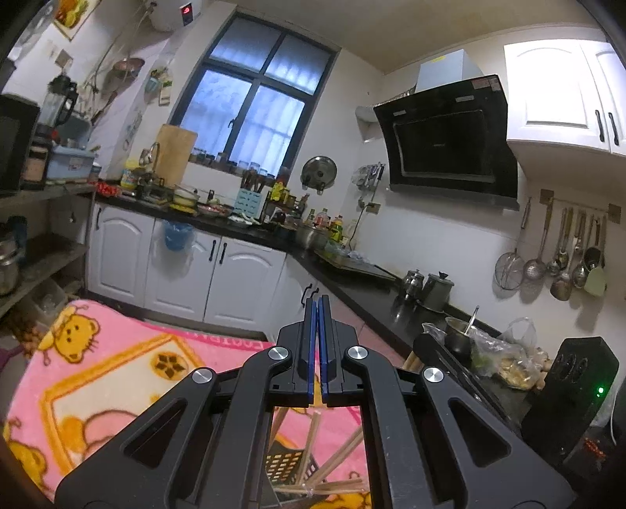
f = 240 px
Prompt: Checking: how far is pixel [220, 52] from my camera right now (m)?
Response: 1.504 meters

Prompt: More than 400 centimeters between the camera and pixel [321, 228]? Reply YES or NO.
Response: NO

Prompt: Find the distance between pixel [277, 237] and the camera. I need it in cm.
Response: 162.2 centimeters

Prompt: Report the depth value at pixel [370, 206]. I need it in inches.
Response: 70.5 inches

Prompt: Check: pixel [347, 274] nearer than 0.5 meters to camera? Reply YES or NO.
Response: NO

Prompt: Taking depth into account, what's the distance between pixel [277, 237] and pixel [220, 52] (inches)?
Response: 70.3 inches

